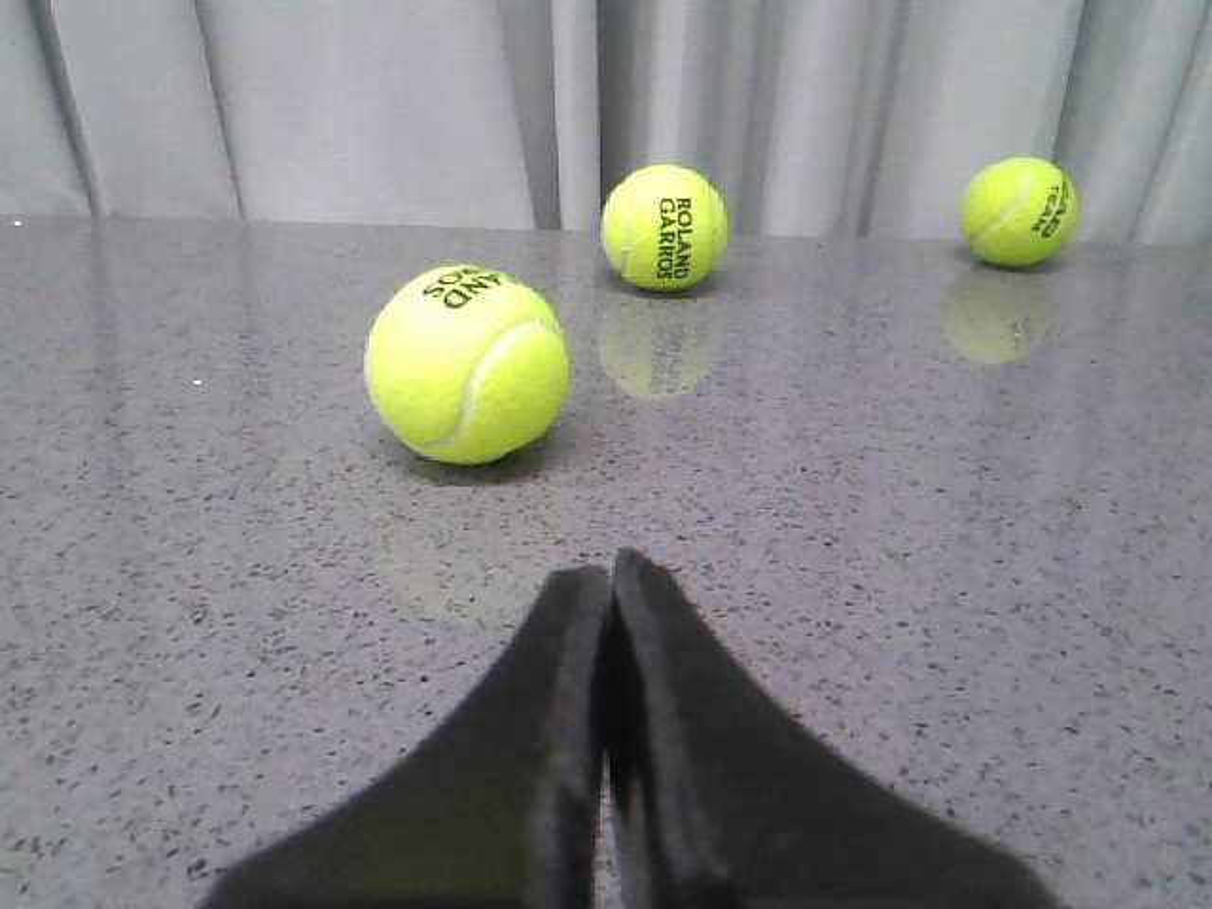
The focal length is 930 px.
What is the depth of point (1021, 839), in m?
0.190
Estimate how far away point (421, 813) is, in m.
0.065
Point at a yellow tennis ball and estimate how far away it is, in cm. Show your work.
Position in the image: (1019, 203)
Edge pixels: (1020, 158), (1020, 264)
Apparent size = 264 - 158 = 106 px
Physical size: about 6.3 cm
Depth = focal length * physical size / apparent size = 930 * 6.3 / 106 = 55.3 cm
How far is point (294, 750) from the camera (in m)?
0.208
